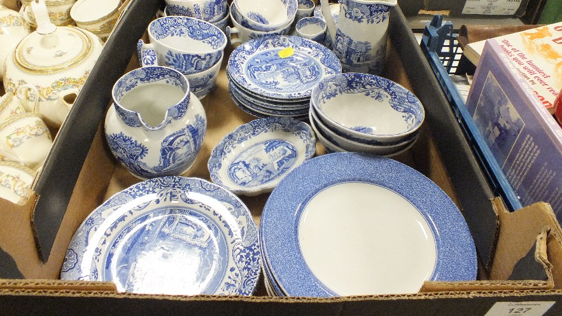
Operator: What's larger, the small blue and white bowl at column 367, row 108 or the blue and white plate at column 361, row 229?
(A) the small blue and white bowl
(B) the blue and white plate
Robot: (B)
Operator: How far back from the lens is the blue and white plate at column 361, row 229?
(A) 124.6 cm
(B) 32.6 cm
(C) 63.8 cm
Robot: (C)
Operator: how far away is the small blue and white bowl at column 367, row 108 from the blue and white plate at column 361, row 229
(A) 29.3 cm
(B) 41.6 cm
(C) 59.1 cm
(D) 20.6 cm
Robot: (D)
